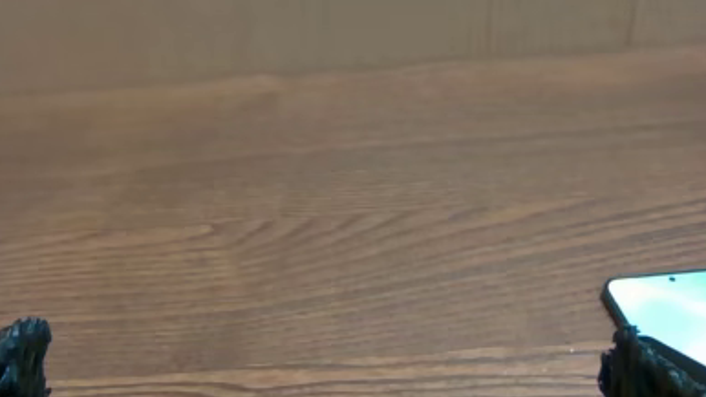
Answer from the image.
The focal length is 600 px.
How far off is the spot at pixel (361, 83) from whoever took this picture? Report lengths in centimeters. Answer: Maybe 57.7 cm.
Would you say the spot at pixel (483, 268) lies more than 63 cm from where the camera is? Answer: No.
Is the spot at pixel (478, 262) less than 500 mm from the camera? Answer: Yes.
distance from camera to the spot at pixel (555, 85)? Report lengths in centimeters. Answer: Maybe 54.7 cm.
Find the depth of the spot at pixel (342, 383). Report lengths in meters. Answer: About 0.295 m.
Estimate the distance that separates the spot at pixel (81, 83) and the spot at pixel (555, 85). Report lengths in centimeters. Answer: That's roughly 47.5 cm.
